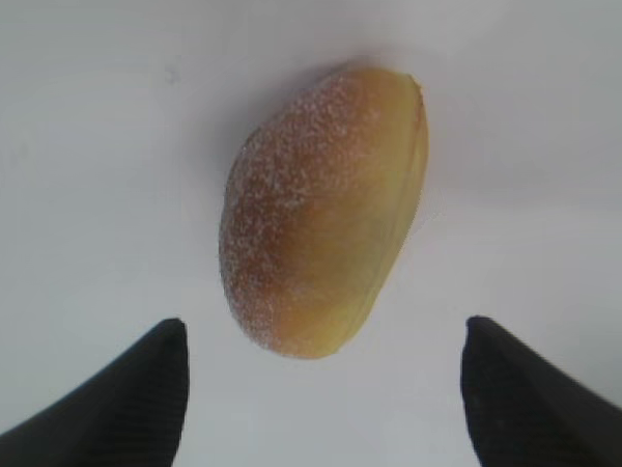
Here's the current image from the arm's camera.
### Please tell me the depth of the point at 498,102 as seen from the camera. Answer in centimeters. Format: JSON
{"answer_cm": 18.8}

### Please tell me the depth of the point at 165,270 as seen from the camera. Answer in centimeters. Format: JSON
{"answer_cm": 24.7}

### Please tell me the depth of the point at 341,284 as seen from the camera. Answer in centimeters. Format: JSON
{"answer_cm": 16.8}

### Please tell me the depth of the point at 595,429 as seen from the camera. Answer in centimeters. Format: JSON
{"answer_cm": 7.4}

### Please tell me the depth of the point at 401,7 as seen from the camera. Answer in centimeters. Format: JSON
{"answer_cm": 17.5}

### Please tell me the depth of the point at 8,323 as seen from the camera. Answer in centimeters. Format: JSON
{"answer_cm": 27.9}

